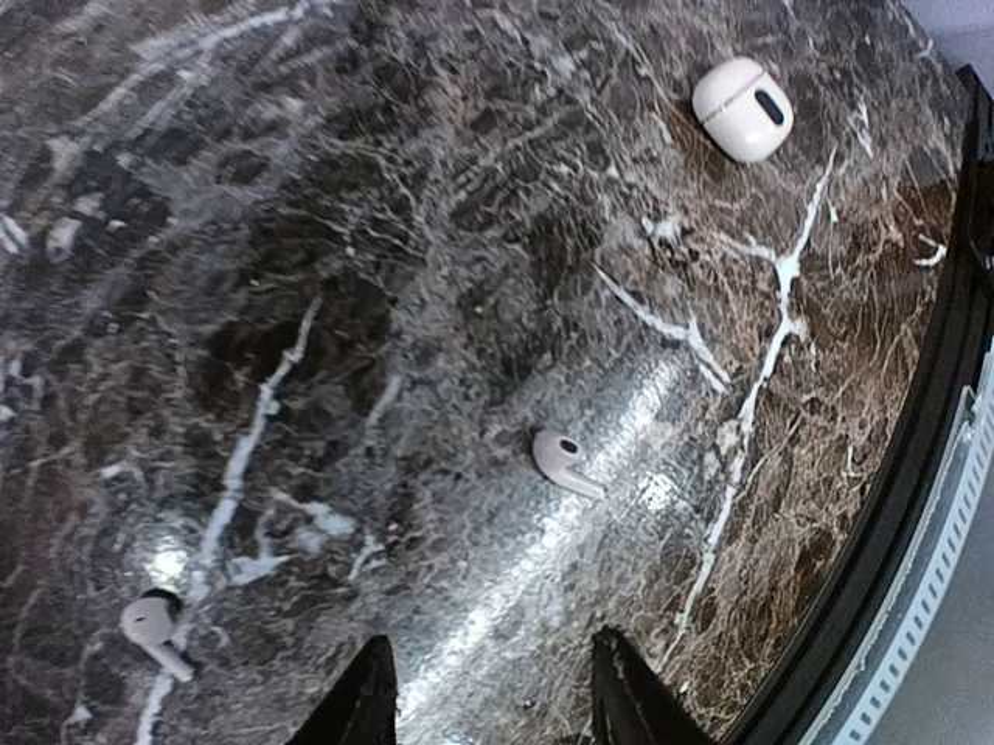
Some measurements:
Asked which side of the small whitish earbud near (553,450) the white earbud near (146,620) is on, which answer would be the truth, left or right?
Left.

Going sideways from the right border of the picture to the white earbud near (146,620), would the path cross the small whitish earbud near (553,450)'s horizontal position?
Yes.

